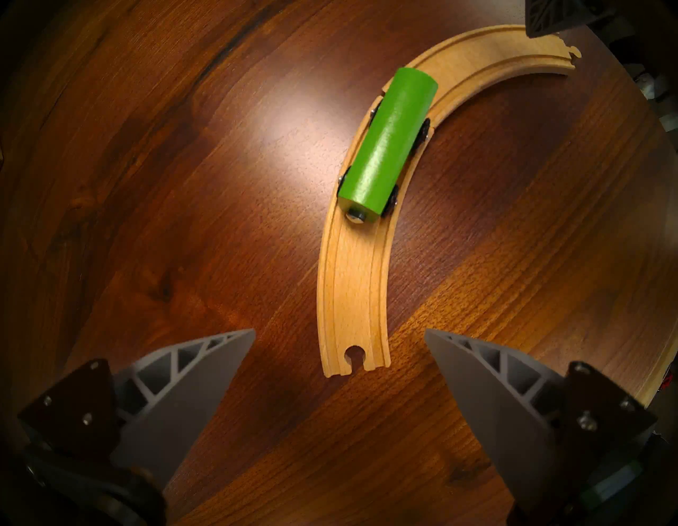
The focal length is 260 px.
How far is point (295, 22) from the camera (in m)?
0.156
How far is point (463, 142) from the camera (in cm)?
15.4
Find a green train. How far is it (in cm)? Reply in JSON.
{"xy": [398, 125], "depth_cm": 11.9}
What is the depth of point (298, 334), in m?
0.160
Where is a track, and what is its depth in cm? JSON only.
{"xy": [472, 61], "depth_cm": 14.1}
